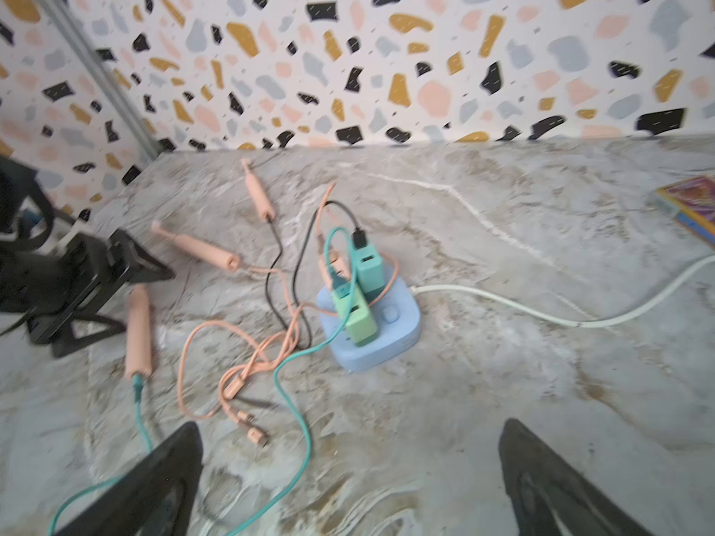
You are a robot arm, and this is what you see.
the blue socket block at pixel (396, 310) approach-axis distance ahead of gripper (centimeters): 19
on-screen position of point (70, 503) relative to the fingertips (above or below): below
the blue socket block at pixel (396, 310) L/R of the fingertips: right
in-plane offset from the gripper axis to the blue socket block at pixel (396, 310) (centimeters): right by 4, down by 9
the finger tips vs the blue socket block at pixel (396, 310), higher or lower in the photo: lower
